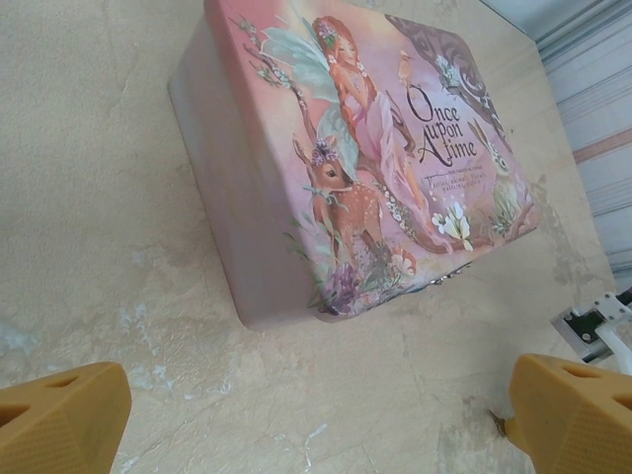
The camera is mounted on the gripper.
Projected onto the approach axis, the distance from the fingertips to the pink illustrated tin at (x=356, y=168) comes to 5 inches.
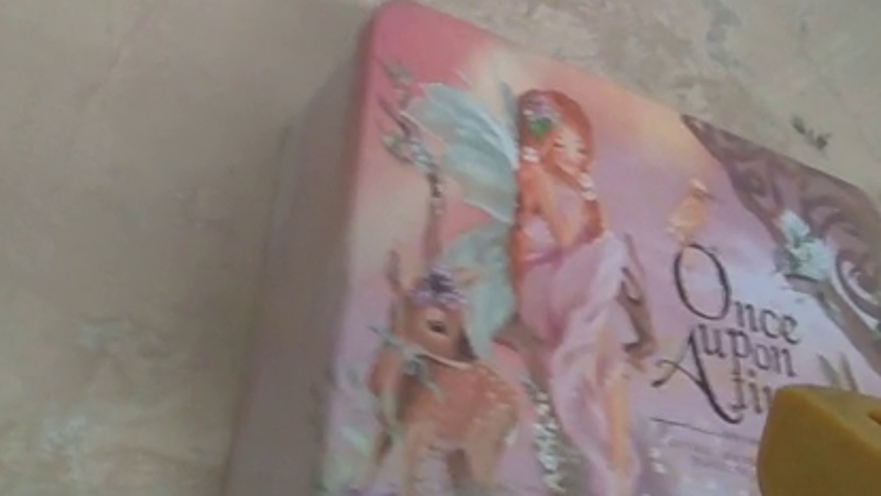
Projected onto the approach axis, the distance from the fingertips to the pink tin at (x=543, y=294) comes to 5 inches.
